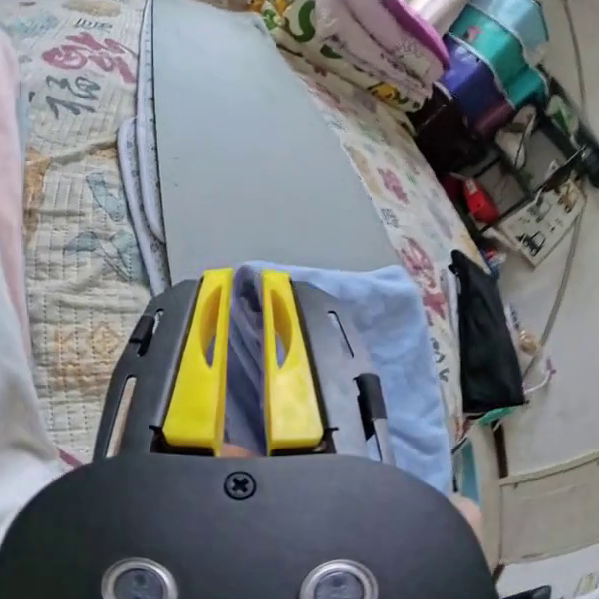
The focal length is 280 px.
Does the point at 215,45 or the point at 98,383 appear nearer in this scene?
the point at 98,383

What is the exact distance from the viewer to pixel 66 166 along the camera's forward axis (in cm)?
25.8

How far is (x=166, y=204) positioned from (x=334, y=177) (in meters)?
0.413

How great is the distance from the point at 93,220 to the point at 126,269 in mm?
77

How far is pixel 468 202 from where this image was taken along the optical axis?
199.0 centimetres

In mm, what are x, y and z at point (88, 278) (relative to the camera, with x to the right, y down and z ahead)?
(-228, -17, 247)

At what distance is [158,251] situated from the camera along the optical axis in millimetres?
305

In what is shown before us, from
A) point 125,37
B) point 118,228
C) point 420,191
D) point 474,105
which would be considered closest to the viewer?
point 118,228

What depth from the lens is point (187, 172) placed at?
35.4 centimetres

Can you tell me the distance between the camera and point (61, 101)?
0.267 meters

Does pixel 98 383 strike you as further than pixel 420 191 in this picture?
No

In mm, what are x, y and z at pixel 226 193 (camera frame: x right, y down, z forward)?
(-105, -156, 384)

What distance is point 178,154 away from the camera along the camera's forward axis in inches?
14.07

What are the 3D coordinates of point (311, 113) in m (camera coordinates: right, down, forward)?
(0.055, -0.544, 0.718)

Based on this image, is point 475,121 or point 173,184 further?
point 475,121

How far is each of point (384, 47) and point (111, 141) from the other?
1.433 meters

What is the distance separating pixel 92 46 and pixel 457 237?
4.899 feet

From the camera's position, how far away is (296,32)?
905mm

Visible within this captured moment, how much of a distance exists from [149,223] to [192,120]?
0.245 meters

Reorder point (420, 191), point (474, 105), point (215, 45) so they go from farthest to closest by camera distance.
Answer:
point (474, 105)
point (420, 191)
point (215, 45)

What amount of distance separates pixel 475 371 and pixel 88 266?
34.81 inches

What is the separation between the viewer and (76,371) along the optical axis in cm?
21.3

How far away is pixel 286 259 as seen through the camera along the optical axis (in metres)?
0.404
